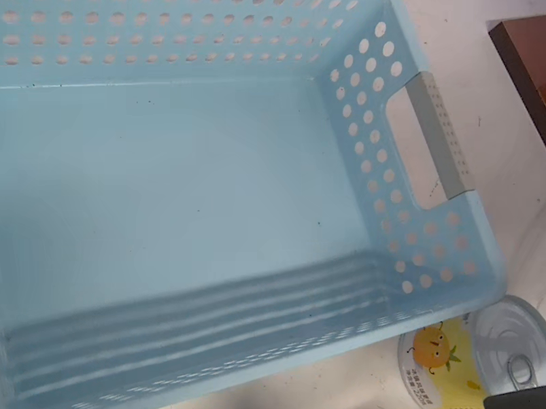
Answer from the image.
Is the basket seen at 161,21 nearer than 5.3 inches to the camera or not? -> no
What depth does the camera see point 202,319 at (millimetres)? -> Roughly 283 millimetres from the viewpoint.
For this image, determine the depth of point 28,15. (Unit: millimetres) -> I'd say 241 millimetres.
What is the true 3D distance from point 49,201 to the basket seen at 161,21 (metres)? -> Roughly 0.124 metres in a straight line.
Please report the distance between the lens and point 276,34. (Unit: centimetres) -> Somewhere near 34.5 centimetres.
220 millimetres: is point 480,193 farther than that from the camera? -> yes
